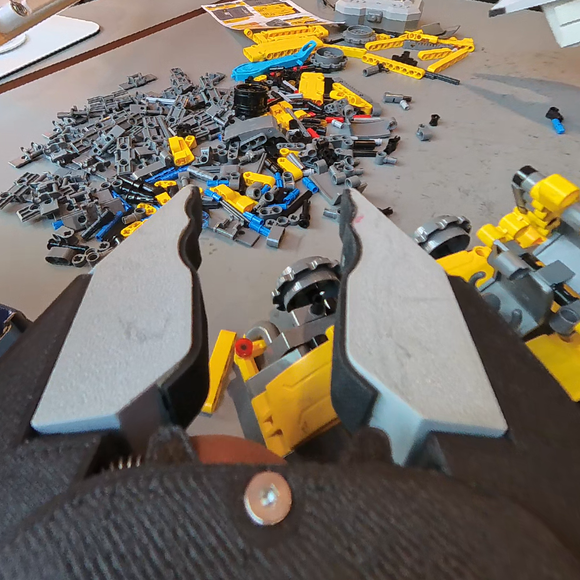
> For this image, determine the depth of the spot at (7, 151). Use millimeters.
Roughly 290 mm from the viewpoint.
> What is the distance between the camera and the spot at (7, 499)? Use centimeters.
I'd estimate 5.7 cm.
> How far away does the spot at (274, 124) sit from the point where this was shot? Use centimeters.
It's 28.9 cm away.
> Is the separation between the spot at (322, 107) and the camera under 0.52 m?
Yes.
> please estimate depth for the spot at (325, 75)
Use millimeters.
Depth: 379 mm.
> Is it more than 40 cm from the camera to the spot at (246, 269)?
No.
